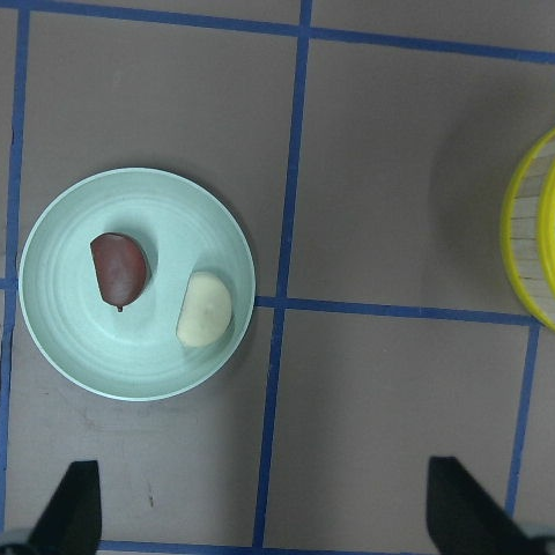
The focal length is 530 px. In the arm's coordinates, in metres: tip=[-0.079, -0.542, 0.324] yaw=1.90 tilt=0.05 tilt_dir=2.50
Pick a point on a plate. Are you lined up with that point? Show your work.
Plate: pixel (126, 355)
Where the gripper would land: (219, 320)
Error right in the picture ≈ -0.083 m
Error up in the picture ≈ -0.037 m
Picture right, in the arm's axes = (cos(yaw), sin(yaw)) = (cos(1.90), sin(1.90)) = (-0.323, 0.946)
Picture up, in the arm's axes = (-sin(yaw), cos(yaw)) = (-0.946, -0.323)
Move = error right * picture right + error up * picture up = -0.083 * (-0.323, 0.946) + (-0.037) * (-0.946, -0.323) = (0.062, -0.067) m
Goal = tip + move = (-0.079, -0.542) + (0.062, -0.067) = (-0.017, -0.609) m
Distance to move = sqrt(0.062^2 + (-0.067)^2) = 0.091 m
Lined up (within 0.02 m)? 0.091 >= 0.02, so no
